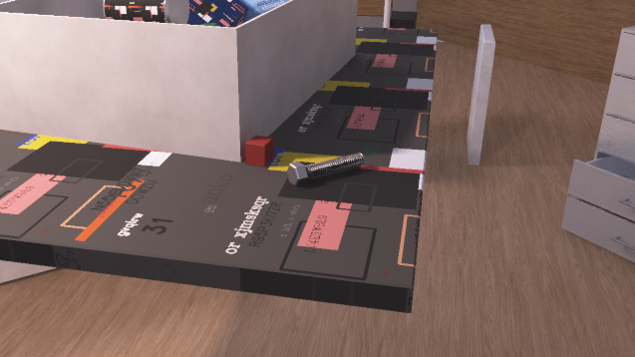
depth gap the can seen at (147,2) vs the bolt seen at (304,173) ... 17.3 cm
the point at (245,95) depth (from camera) ... 84.7 cm
measured depth of the point at (22,32) ... 88.2 cm
depth of the block seen at (259,151) ... 83.9 cm
estimated depth of the point at (228,147) ... 85.7 cm
